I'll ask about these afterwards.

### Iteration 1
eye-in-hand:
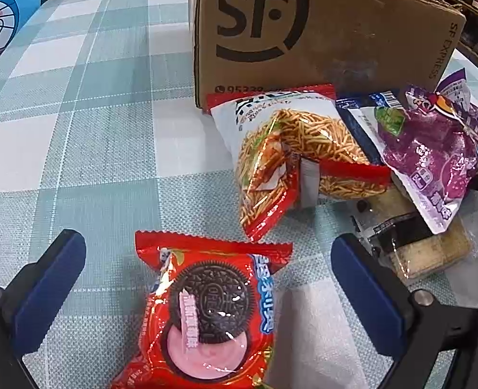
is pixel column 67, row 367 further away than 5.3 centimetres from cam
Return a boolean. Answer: True
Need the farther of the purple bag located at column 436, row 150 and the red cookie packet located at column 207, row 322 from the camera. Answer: The purple bag

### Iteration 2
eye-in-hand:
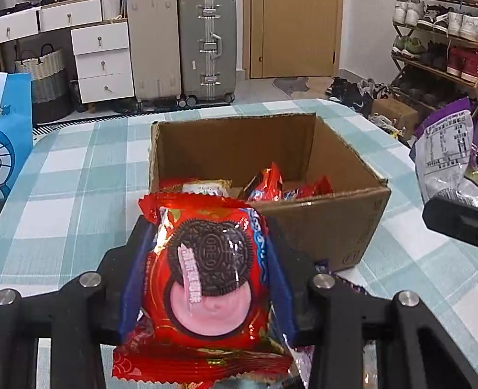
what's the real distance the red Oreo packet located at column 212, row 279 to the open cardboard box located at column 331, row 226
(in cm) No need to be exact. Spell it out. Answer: Twenty-one centimetres
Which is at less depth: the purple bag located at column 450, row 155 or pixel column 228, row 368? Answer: Pixel column 228, row 368
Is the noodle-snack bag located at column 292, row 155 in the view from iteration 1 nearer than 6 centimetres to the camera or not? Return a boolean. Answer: False
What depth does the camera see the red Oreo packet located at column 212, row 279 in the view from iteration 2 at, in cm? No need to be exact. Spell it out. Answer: Nine centimetres
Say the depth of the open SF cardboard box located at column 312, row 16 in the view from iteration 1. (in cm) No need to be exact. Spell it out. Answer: Seventeen centimetres
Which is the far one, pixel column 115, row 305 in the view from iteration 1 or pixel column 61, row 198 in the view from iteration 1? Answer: Pixel column 61, row 198 in the view from iteration 1
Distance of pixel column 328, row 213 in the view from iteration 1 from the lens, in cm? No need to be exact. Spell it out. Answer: Nineteen centimetres
